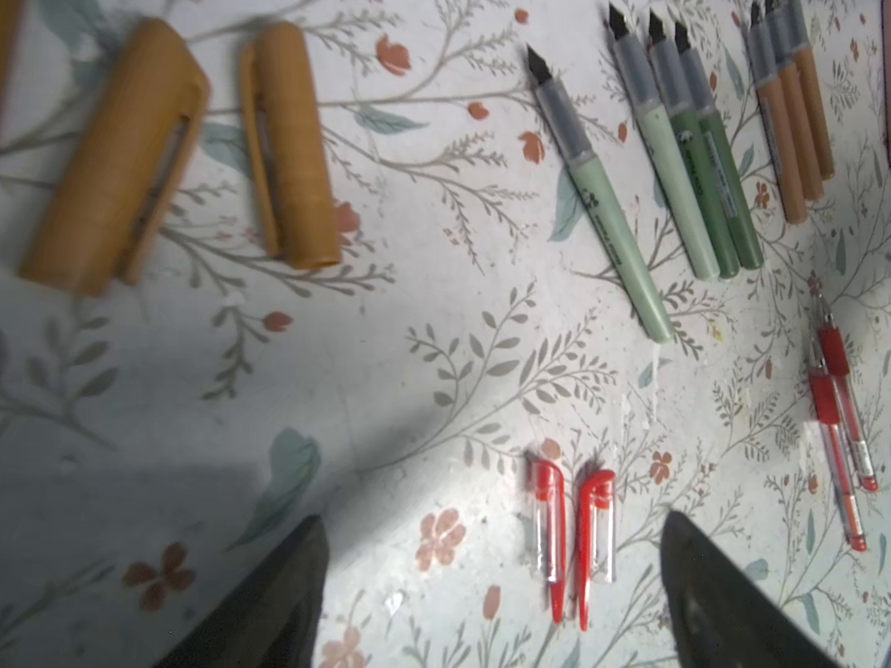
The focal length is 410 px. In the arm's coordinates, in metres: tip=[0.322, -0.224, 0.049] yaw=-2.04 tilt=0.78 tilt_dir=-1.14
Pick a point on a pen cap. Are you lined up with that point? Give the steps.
Pen cap: at (85, 248)
Where the gripper would land, going straight down: (432, 492)
Error right in the picture ~ -0.079 m
Error up in the picture ~ 0.059 m
Picture right, in the arm's axes = (cos(yaw), sin(yaw)) = (cos(-2.04), sin(-2.04)) = (-0.452, -0.892)
Picture up, in the arm's axes = (-sin(yaw), cos(yaw)) = (0.892, -0.452)
Move = error right * picture right + error up * picture up = -0.079 * (-0.452, -0.892) + 0.059 * (0.892, -0.452) = (0.088, 0.044) m
Target = tip + move = (0.322, -0.224) + (0.088, 0.044) = (0.410, -0.180) m
Distance to move = sqrt(0.088**2 + 0.044**2) = 0.098 m
Lined up (within 0.02 m)? 0.098 >= 0.02, so no
